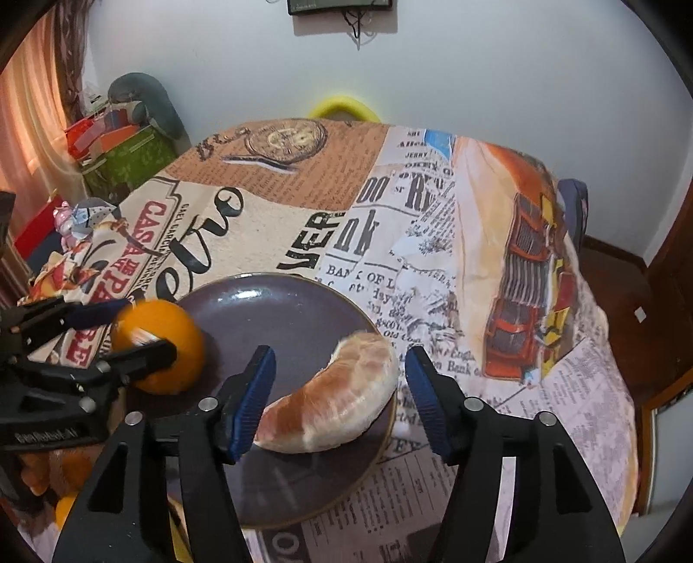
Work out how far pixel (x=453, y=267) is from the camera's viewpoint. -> 22.0 centimetres.
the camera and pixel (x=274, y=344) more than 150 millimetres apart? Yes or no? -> Yes.
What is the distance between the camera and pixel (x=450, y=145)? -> 32.3 centimetres.
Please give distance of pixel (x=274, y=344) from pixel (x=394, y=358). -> 8.5 centimetres.
